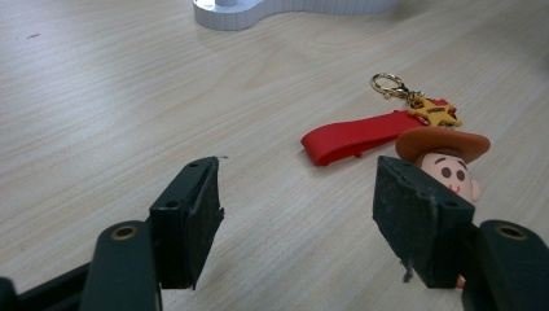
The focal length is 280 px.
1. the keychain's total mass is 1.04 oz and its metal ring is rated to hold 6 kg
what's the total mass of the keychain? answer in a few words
1.04 oz
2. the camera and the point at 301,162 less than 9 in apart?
Yes
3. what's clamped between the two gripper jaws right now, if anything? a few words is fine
nothing, the jaws are open
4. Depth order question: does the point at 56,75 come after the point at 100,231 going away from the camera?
Yes
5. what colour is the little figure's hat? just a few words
brown
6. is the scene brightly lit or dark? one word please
bright
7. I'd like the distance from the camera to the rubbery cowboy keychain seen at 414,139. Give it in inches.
5.3
